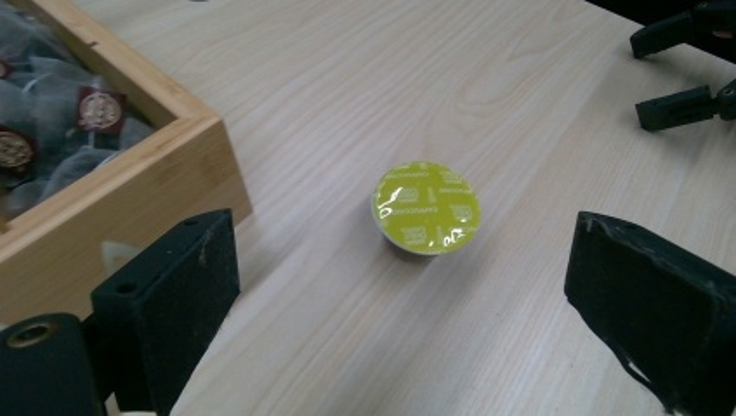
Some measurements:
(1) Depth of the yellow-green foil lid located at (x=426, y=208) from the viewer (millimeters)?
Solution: Around 186 mm
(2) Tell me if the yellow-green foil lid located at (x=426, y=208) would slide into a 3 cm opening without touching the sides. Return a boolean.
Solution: False
